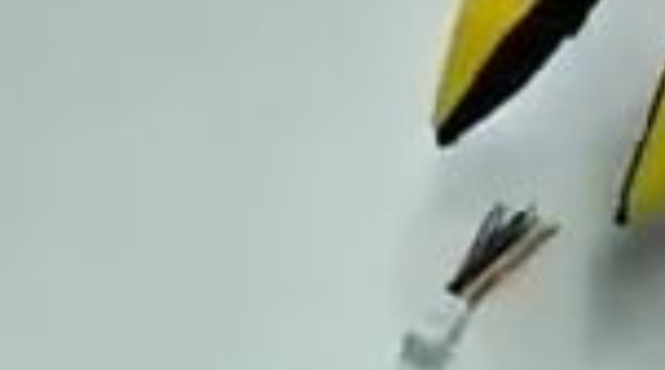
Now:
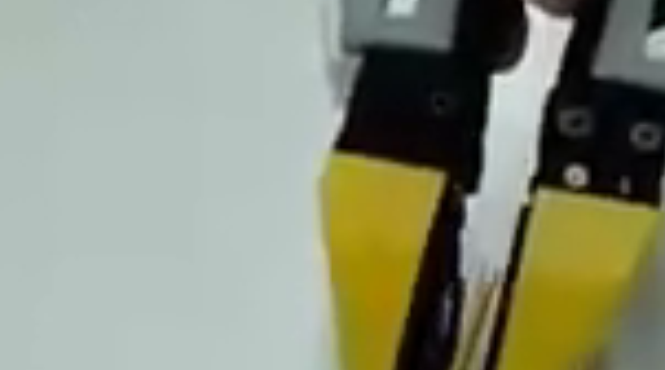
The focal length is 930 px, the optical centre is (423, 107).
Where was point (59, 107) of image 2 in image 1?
[66, 16]
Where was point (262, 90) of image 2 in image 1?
[259, 34]
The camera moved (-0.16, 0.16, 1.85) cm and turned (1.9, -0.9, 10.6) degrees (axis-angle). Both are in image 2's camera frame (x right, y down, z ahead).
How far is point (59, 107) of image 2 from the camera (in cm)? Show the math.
Same point in image 1: (66, 16)
Lens distortion: too large to triangulate
Depth by eye ~ 34.0 cm
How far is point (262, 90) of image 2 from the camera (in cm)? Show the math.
Same point in image 1: (259, 34)
Lens distortion: small
With the camera's turn undone = (259, 34) rotated by (-1.9, 0.9, -10.6) degrees = (266, 95)
Shift in y = 95 - 90 = 5 px, too small to triangulate
Depth by eye ~ 35.7 cm
